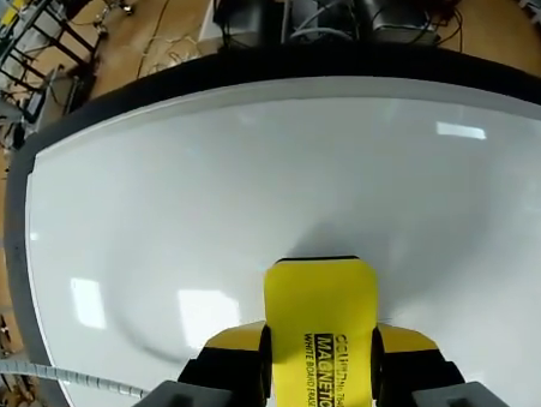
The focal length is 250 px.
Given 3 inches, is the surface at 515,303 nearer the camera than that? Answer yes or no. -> No.
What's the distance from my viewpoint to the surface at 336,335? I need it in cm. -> I'd estimate 8.7 centimeters.
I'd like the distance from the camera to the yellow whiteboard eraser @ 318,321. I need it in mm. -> Approximately 90 millimeters.
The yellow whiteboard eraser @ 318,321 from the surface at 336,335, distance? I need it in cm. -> Estimated: 0.9 centimeters.
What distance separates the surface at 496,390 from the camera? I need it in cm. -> Looks like 9.8 centimeters.
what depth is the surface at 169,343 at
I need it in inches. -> Approximately 6.0 inches.
